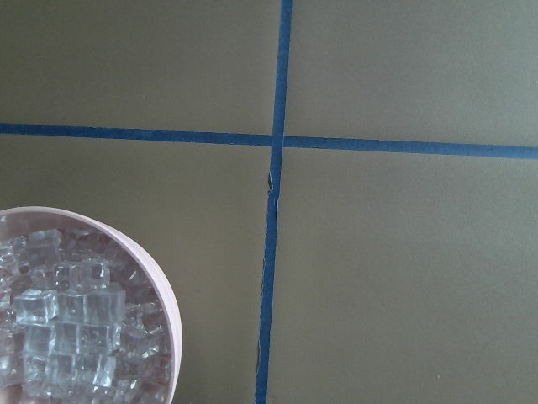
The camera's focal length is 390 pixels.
Is the ice at pixel (36, 306) more than 0.6 inches wide, edge to edge?
a: No
b: Yes
Answer: b: Yes
